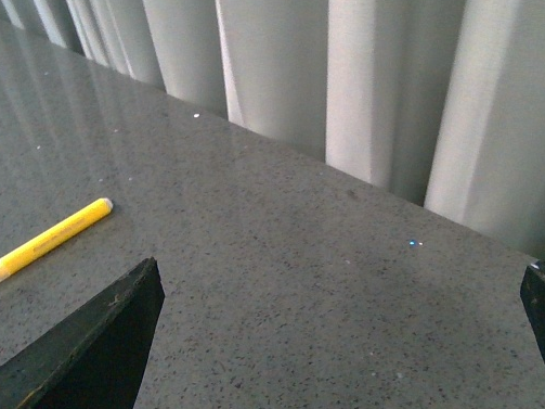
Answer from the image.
Q: left/right distance from the fingertips to the yellow marker seen at 34,248
In cm, please. Use signs: + is right.
A: -23.1
Q: Along the gripper's forward direction, how far do the fingertips have left to the yellow marker seen at 34,248? In cm, please.
A: 20.4
